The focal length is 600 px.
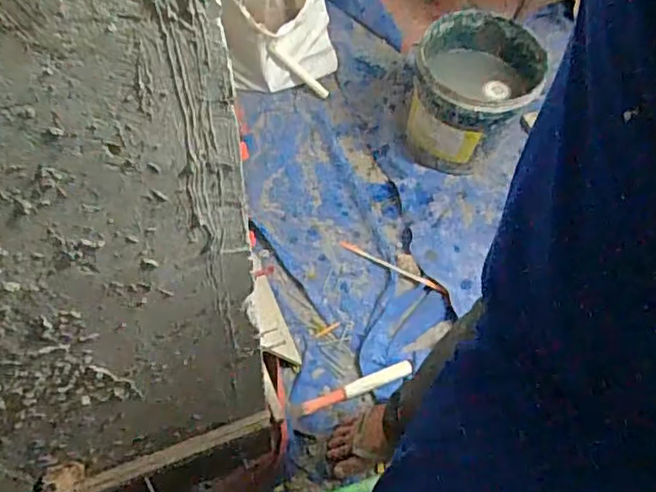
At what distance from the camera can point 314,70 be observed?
1.740m

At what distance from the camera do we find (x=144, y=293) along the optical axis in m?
0.473

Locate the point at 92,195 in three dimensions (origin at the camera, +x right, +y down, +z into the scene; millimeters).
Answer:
(-141, -30, 355)

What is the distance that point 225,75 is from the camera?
0.321 metres

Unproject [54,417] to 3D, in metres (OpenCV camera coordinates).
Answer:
(-0.283, 0.177, 0.614)

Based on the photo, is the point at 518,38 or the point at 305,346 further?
the point at 518,38

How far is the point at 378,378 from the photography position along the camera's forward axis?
4.341ft

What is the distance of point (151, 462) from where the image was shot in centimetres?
85.6

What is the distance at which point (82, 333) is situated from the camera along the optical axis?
0.487 meters

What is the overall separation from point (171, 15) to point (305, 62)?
4.941 feet

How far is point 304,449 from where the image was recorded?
4.041 feet

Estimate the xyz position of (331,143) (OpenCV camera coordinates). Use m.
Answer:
(0.010, -0.288, 1.674)

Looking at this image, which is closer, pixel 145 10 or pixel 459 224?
pixel 145 10

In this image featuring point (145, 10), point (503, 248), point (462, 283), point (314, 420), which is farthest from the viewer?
point (462, 283)

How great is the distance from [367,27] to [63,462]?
5.039ft

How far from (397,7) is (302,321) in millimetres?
1125

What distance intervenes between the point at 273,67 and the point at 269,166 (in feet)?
0.986

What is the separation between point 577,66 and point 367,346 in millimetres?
1129

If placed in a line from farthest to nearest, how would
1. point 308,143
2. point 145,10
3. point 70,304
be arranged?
point 308,143 → point 70,304 → point 145,10

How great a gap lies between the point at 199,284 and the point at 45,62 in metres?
0.258

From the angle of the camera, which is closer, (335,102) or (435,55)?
(435,55)

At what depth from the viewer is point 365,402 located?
4.232 ft

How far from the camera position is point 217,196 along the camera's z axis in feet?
1.331
